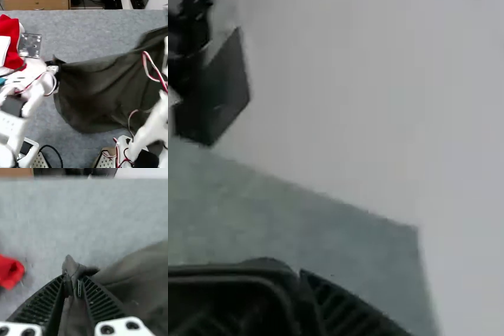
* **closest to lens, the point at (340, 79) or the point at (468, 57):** the point at (468, 57)
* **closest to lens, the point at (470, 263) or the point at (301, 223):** the point at (470, 263)
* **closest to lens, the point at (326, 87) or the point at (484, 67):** the point at (484, 67)
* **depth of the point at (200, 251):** 47.8 cm
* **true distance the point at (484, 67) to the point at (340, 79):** 23.5 cm
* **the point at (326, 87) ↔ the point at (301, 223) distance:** 23.9 cm
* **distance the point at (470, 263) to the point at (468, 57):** 20.9 cm
